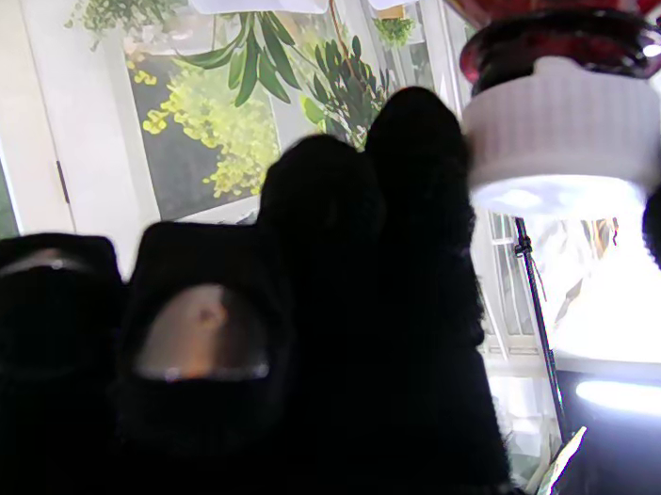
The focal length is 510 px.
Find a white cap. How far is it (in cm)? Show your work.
Location: (564, 126)
Opposite edges: (562, 57), (562, 215)
Apparent span = 215 - 57 = 158 px
Real span: about 3.4 cm
Depth = focal length * real span / apparent span = 510 * 3.4 / 158 = 11.0 cm
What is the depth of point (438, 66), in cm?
117.8
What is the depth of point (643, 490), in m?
2.499
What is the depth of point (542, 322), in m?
1.244
